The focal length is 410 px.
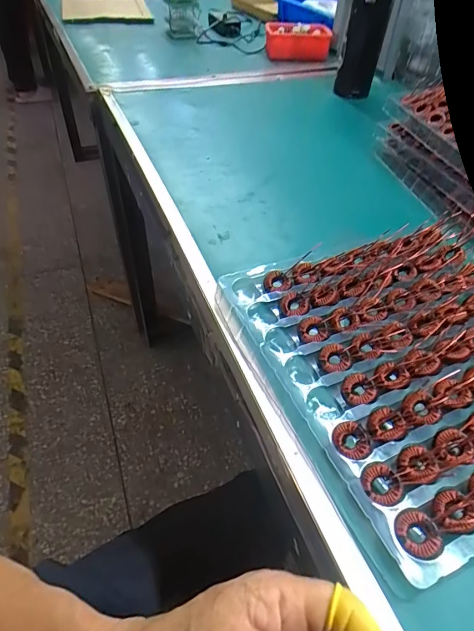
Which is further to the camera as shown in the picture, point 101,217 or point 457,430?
point 101,217

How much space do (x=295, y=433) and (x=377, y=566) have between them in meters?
0.099

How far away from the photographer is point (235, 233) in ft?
1.613

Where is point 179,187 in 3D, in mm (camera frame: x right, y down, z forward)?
(-78, -173, 554)

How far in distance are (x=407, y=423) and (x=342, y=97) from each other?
2.524 ft

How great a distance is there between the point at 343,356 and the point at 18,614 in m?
0.275

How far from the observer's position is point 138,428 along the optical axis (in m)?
1.091

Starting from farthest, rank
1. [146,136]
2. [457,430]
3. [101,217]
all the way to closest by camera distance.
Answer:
1. [101,217]
2. [146,136]
3. [457,430]

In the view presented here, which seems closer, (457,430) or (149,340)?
(457,430)

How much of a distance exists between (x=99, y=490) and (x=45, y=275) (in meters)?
0.805

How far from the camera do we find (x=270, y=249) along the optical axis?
46.8 centimetres

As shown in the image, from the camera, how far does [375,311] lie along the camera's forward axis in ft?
1.268

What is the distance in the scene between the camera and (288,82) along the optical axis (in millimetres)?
902

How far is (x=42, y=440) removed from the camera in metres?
1.044

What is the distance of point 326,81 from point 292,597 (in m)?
0.975

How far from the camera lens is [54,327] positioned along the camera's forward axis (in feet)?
4.306

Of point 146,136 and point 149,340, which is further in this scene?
point 149,340

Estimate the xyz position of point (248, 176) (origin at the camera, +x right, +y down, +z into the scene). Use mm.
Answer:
(17, -198, 584)

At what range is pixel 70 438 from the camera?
1052 mm

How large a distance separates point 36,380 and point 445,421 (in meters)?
1.131

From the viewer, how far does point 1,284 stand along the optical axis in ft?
4.610

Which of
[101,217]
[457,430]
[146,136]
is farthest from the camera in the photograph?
[101,217]

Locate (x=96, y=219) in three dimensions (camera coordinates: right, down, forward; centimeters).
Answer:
(-53.4, -36.6, 155.6)
